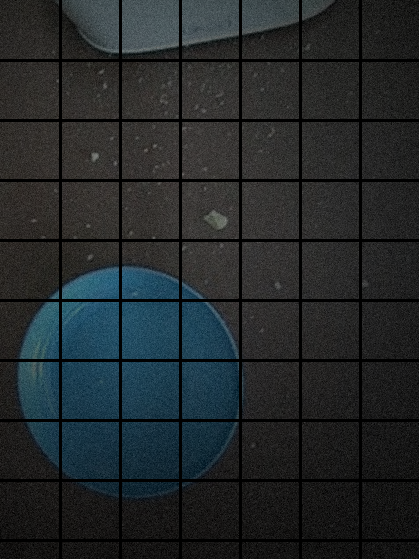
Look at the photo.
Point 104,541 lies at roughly 604 millimetres from the camera.
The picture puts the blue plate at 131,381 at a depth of 591 millimetres.
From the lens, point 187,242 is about 590 millimetres away.
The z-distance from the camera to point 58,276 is 605 millimetres.
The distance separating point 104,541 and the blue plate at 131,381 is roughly 151 millimetres.
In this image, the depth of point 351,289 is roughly 574 millimetres.
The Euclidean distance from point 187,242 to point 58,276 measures 120 millimetres.
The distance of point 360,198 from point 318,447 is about 207 millimetres.
